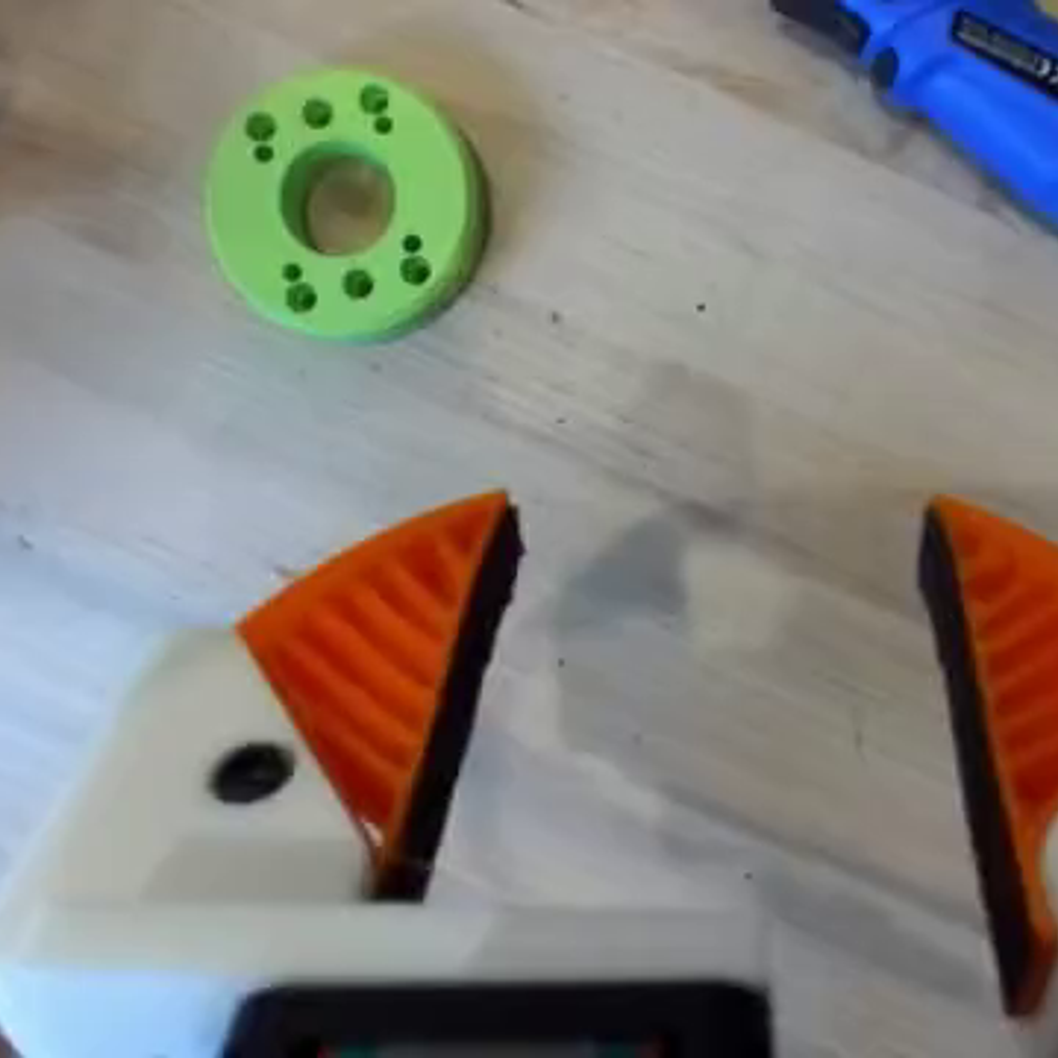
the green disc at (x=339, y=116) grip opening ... 0.091 m
